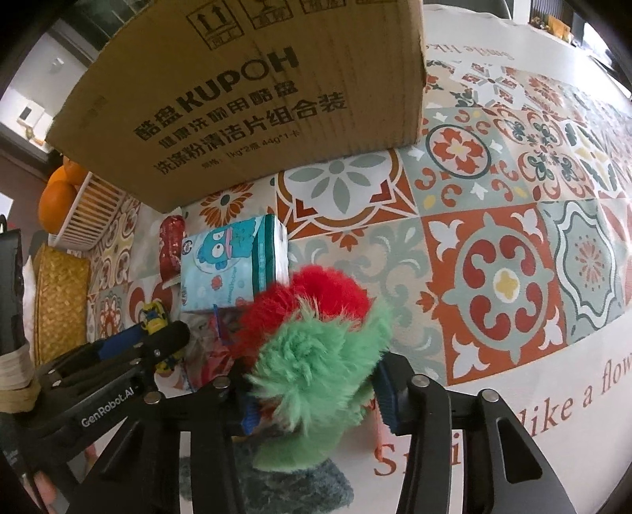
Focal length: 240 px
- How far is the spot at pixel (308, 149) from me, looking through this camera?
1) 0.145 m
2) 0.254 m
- 1
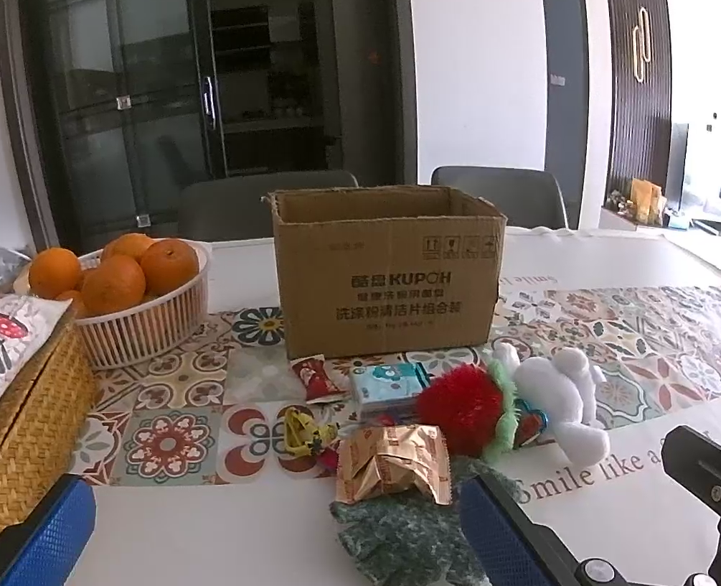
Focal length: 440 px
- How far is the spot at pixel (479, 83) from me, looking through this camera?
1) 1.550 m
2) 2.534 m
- 1
